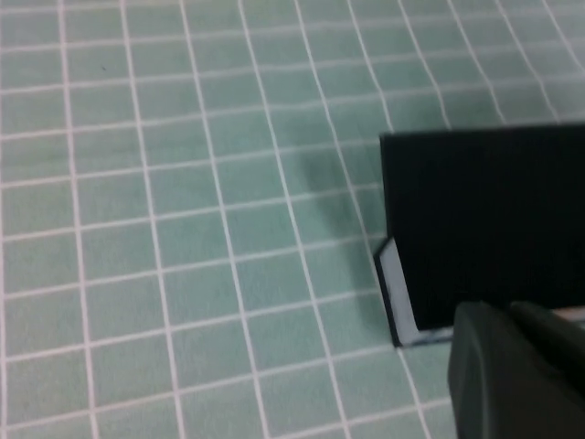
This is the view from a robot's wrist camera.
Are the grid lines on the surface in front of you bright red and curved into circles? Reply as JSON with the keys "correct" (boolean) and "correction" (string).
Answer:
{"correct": false, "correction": "The grid lines are whitish and roughly straight, not red circles."}
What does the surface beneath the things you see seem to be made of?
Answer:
Tiles, probably ceramic
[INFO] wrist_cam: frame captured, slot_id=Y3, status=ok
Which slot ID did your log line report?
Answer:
Y3
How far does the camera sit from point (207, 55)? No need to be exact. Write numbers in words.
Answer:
forty-five centimetres
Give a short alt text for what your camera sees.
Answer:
Black rectangular object on a green tiled surface
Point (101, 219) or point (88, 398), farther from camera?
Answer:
point (101, 219)
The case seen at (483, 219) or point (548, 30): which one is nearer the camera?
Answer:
the case seen at (483, 219)
